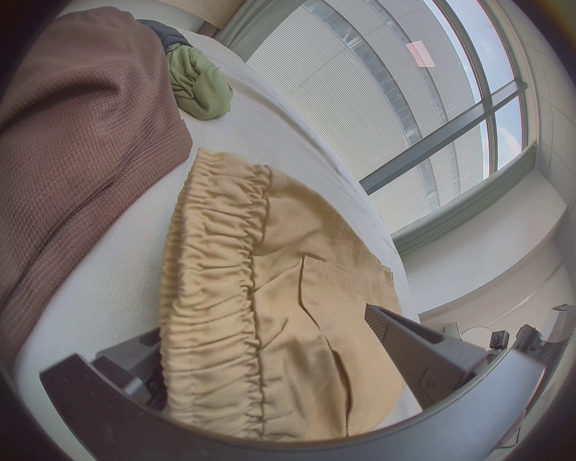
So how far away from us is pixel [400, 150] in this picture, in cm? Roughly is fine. 110 cm from the camera.
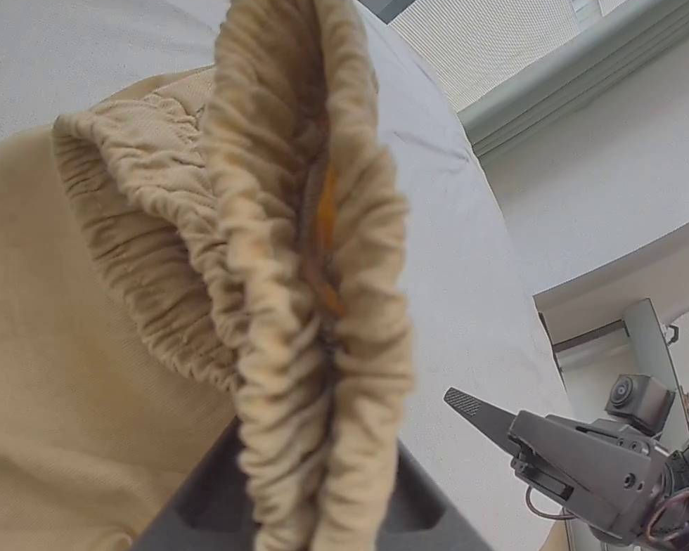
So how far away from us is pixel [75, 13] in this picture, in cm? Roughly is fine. 21 cm from the camera.
